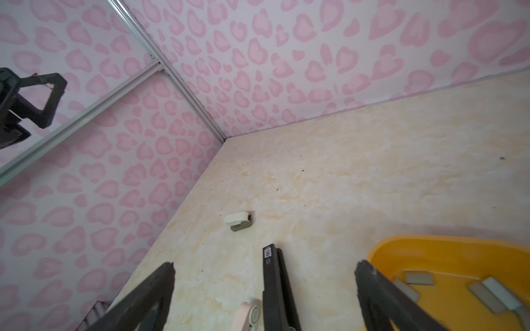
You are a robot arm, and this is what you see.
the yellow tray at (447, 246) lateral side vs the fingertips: right
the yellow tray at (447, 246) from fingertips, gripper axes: right 0.207 m, down 0.080 m, forward 0.083 m
